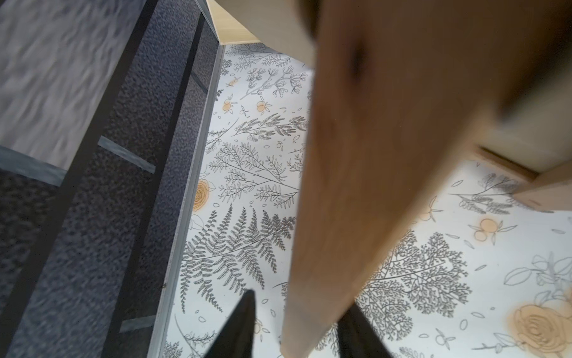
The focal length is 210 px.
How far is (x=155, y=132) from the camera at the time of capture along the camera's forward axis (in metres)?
0.300

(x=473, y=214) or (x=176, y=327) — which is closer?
(x=473, y=214)

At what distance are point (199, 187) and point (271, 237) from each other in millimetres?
118

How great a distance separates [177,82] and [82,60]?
0.433ft

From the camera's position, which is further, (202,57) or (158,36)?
(202,57)

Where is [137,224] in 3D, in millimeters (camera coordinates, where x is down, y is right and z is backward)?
(52, -180, -267)

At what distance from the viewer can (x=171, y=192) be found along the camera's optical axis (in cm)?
31.9

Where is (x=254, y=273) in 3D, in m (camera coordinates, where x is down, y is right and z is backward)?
(0.089, -0.031, -0.216)

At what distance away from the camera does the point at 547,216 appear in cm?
16.1

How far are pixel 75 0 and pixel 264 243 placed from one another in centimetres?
29.8

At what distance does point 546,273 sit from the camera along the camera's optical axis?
0.492ft

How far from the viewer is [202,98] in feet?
1.335

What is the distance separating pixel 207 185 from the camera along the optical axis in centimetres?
27.5

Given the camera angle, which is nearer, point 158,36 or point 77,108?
point 77,108

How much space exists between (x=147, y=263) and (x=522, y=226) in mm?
384

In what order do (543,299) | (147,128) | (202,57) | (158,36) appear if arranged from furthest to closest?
(202,57)
(158,36)
(147,128)
(543,299)

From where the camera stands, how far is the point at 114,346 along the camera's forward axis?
0.234 meters

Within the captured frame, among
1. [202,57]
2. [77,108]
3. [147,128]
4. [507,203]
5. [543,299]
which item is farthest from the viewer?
[202,57]

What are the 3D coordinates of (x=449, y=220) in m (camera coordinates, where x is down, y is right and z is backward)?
(0.033, 0.142, -0.181)

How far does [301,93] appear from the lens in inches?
11.15

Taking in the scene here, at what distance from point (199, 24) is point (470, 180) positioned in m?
0.487

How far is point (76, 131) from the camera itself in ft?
0.703

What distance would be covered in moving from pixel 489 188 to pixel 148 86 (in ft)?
1.312
